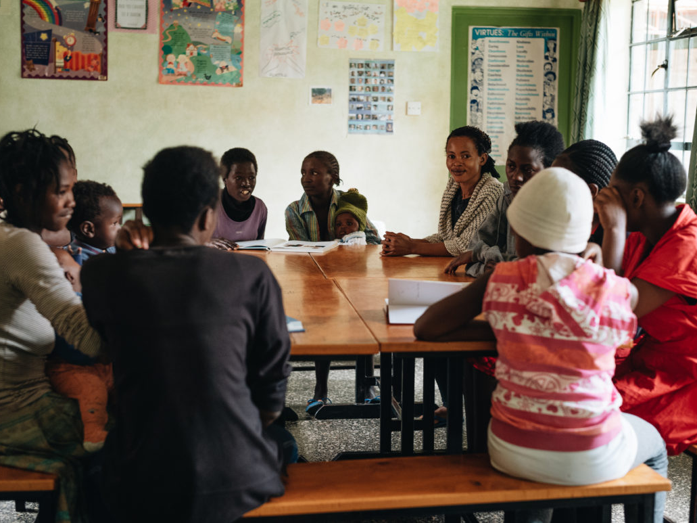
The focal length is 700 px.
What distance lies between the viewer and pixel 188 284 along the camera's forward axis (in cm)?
116

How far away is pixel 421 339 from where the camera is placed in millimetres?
1489

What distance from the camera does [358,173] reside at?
16.4 ft

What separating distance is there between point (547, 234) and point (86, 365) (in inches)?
41.5

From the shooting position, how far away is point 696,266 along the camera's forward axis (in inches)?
61.8

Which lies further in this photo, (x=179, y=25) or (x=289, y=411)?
(x=179, y=25)

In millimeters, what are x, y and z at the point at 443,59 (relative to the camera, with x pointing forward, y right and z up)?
(4966, 677, 1436)

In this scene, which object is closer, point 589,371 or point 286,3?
point 589,371

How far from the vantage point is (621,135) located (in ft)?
15.6

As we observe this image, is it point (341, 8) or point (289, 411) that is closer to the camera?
point (289, 411)

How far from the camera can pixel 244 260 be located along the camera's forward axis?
121 centimetres

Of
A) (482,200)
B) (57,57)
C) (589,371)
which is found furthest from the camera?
(57,57)

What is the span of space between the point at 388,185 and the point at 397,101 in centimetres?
59

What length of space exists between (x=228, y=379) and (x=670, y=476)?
1.87 m

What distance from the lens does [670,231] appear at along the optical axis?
5.35 feet

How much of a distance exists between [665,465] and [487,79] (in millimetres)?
3844

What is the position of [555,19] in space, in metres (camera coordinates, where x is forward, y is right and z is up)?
(5.06, 1.50, 1.75)

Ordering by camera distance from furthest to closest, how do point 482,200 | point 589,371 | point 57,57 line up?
1. point 57,57
2. point 482,200
3. point 589,371

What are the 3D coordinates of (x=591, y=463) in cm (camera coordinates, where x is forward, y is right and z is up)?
(134, 47, -39)

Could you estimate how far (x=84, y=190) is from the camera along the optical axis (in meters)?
2.09

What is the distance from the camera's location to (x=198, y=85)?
4.76 meters

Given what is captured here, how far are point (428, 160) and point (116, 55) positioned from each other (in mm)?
2250

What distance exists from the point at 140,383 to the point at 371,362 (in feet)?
7.13
